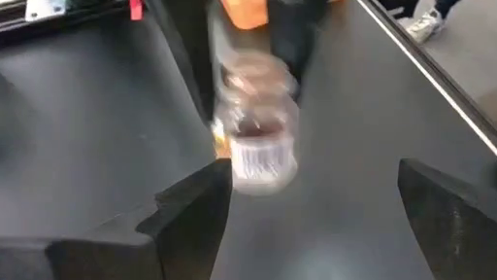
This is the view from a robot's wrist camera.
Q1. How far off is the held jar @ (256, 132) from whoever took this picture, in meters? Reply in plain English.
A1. Looks like 0.144 meters.

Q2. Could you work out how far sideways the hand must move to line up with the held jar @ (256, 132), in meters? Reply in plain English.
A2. Looks like 0.025 meters to the left.

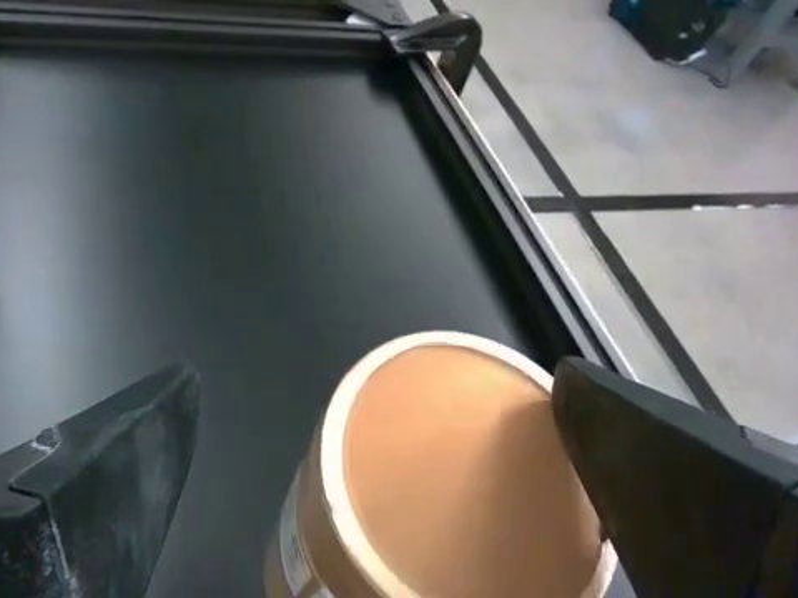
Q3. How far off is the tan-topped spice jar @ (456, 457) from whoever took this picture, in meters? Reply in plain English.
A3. Looks like 0.100 meters.

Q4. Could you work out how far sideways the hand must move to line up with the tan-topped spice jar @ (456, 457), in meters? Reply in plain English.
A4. Looks like 0.012 meters to the right.

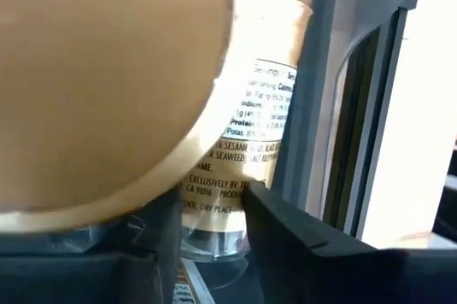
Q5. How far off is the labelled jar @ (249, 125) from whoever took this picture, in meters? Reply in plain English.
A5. Looks like 0.096 meters.

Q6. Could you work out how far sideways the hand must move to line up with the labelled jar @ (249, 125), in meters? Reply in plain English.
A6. Looks like 0.009 meters to the right.

